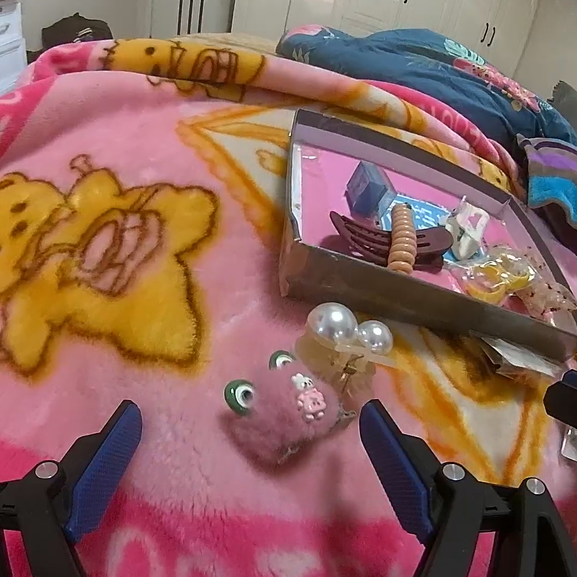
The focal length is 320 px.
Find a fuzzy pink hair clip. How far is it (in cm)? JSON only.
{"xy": [285, 408], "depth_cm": 11.1}
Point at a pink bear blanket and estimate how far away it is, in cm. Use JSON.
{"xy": [79, 252], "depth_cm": 17.2}
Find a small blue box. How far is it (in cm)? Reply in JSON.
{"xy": [369, 186], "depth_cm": 21.2}
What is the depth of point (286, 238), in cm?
17.2
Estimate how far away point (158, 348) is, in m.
0.137
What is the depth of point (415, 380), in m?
0.162
